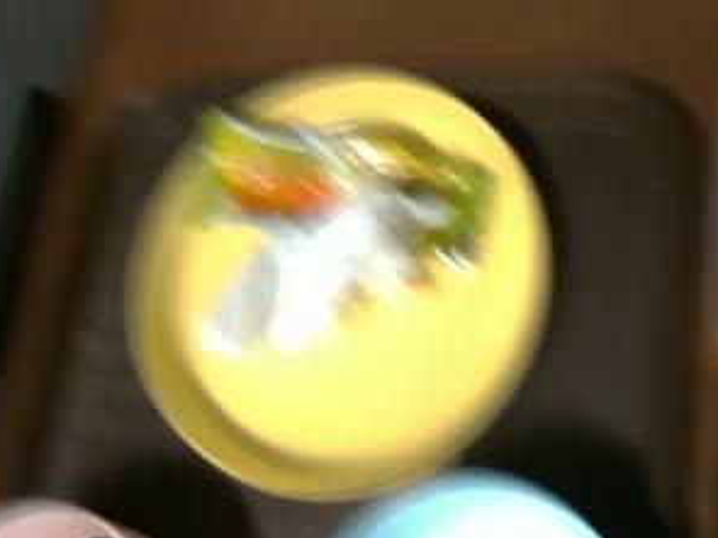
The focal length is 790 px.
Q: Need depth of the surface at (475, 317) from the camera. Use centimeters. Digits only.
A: 32.8
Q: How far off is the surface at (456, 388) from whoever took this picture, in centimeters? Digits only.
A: 32.1
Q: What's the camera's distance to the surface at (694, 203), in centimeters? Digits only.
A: 30.9
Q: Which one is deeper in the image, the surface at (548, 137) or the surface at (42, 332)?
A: surface at (42, 332)
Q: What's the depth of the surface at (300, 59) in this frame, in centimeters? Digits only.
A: 41.3
